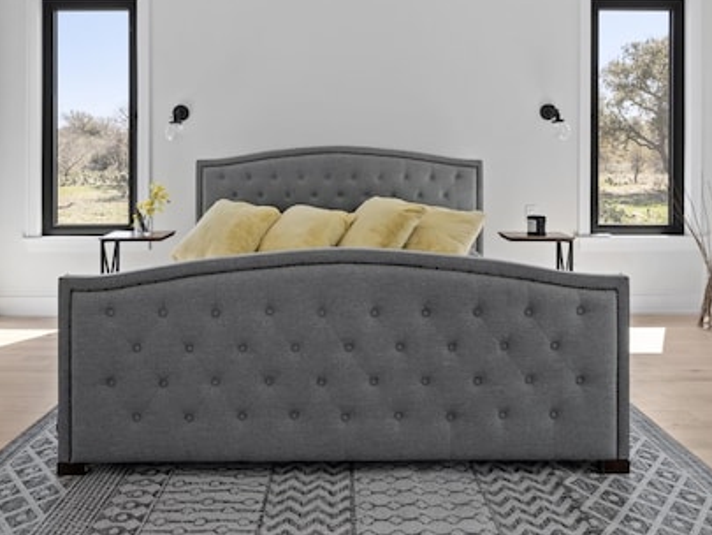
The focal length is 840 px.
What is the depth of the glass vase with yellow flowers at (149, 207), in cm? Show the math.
Edges: (162, 184), (138, 230)
Real size ≈ 33.6 cm
Apparent size = √((162 − 138)² + (230 − 184)²) = 52 px
Distance = focal length × real size ÷ apparent size = 840 × 33.6 ÷ 52 = 542.8 cm
